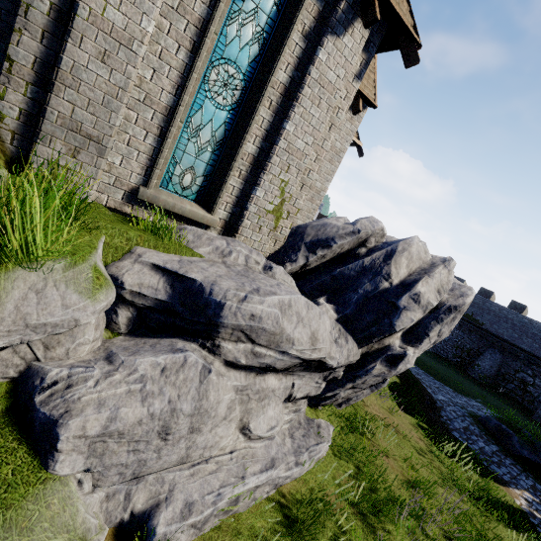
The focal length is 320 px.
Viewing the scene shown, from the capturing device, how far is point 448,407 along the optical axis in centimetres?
1601

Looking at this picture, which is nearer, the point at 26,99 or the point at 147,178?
the point at 26,99

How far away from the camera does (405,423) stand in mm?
12481

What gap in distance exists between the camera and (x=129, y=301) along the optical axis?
4.66 metres

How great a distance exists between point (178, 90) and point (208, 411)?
5.32 metres

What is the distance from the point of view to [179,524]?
13.3ft

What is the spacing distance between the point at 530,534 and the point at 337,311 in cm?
984

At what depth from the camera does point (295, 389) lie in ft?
21.9

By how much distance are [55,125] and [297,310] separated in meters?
4.75

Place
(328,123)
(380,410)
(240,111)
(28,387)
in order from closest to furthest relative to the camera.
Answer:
(28,387)
(240,111)
(328,123)
(380,410)

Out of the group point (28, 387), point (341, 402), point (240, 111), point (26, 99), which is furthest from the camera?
point (341, 402)

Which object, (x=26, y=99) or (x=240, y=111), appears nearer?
(x=26, y=99)

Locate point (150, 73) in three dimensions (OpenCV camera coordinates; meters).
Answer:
(-2.01, -3.29, 5.21)

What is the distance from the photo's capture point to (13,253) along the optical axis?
111 inches

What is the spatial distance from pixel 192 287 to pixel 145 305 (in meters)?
0.74

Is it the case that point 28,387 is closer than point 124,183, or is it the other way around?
point 28,387

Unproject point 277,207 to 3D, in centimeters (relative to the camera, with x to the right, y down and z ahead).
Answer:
(15, -146, 733)

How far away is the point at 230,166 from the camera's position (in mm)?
6497

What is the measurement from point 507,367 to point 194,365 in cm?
3326

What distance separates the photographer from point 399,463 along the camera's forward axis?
9.50 metres

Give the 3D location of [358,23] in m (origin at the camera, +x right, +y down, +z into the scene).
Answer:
(1.79, -5.07, 6.58)

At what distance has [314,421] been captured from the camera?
8.01 metres

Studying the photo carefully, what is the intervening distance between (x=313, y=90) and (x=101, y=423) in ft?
22.6
